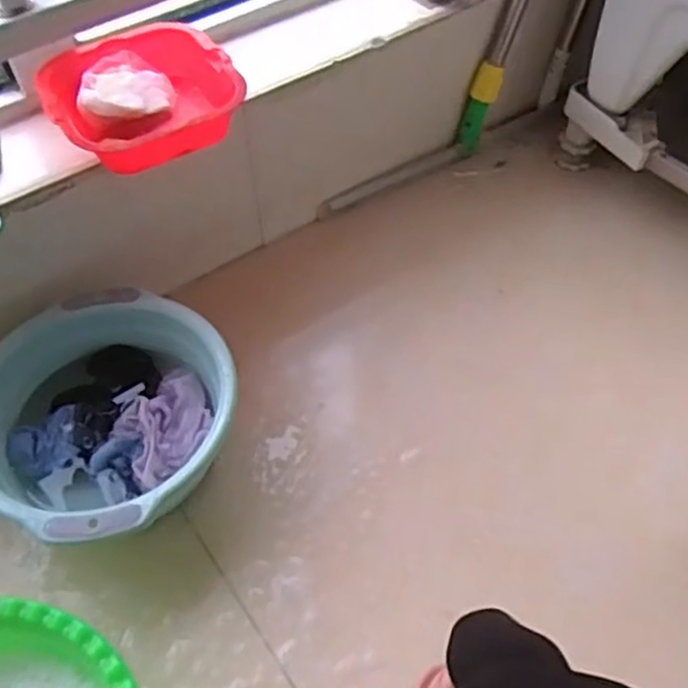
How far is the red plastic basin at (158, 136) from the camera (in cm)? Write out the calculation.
Endpoints: (55, 124), (231, 59)
Actual span ≈ 20.2 cm
Apparent span = √((231 − 55)² + (124 − 59)²) = 188 px
Focal length ≈ 720 px
Distance = focal length × actual span / apparent span = 720 × 20.2 / 188 = 77.4 cm
